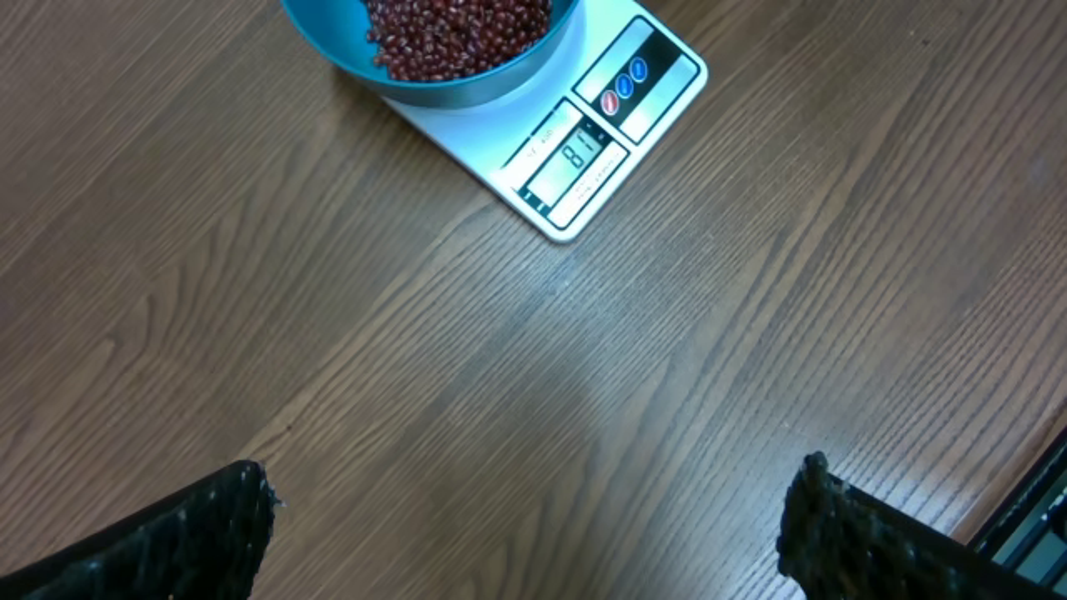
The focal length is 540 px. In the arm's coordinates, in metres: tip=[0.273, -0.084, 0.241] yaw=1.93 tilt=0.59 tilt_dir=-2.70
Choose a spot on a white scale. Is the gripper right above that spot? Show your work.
White scale: at (609, 115)
Going straight down, the gripper lands at: (556, 407)
Error right in the image ~ 0.034 m
Error up in the image ~ 0.184 m
Image right, in the arm's axes = (cos(yaw), sin(yaw)) = (cos(1.93), sin(1.93)) = (-0.352, 0.936)
Image up, in the arm's axes = (-sin(yaw), cos(yaw)) = (-0.936, -0.352)
Move = error right * image right + error up * image up = 0.034 * (-0.352, 0.936) + 0.184 * (-0.936, -0.352) = (-0.184, -0.033) m
New position = tip + move = (0.273, -0.084) + (-0.184, -0.033) = (0.089, -0.117) m
Length of the move = sqrt((-0.184)**2 + (-0.033)**2) = 0.187 m
Lined up (within 0.02 m)? 0.187 >= 0.02, so no
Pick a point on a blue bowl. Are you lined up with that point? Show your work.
Blue bowl: at (342, 40)
Going straight down, the gripper lands at: (556, 407)
Error right in the image ~ -0.122 m
Error up in the image ~ 0.209 m
Image right, in the arm's axes = (cos(yaw), sin(yaw)) = (cos(1.93), sin(1.93)) = (-0.352, 0.936)
Image up, in the arm's axes = (-sin(yaw), cos(yaw)) = (-0.936, -0.352)
Move = error right * image right + error up * image up = -0.122 * (-0.352, 0.936) + 0.209 * (-0.936, -0.352) = (-0.153, -0.188) m
New position = tip + move = (0.273, -0.084) + (-0.153, -0.188) = (0.120, -0.272) m
Length of the move = sqrt((-0.153)**2 + (-0.188)**2) = 0.242 m
Lined up (within 0.02 m)? 0.242 >= 0.02, so no
